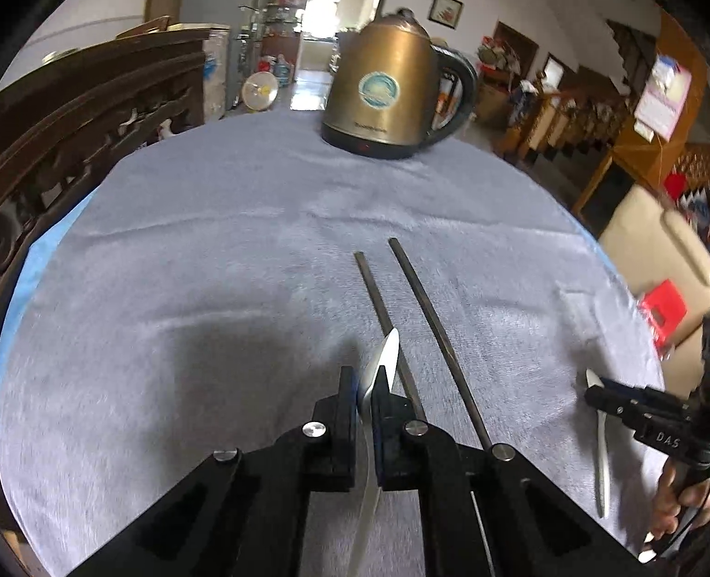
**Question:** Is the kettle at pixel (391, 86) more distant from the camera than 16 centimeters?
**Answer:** Yes

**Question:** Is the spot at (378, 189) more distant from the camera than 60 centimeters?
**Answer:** No

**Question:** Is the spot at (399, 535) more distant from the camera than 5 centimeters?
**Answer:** Yes

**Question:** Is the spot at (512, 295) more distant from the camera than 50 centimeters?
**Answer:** No

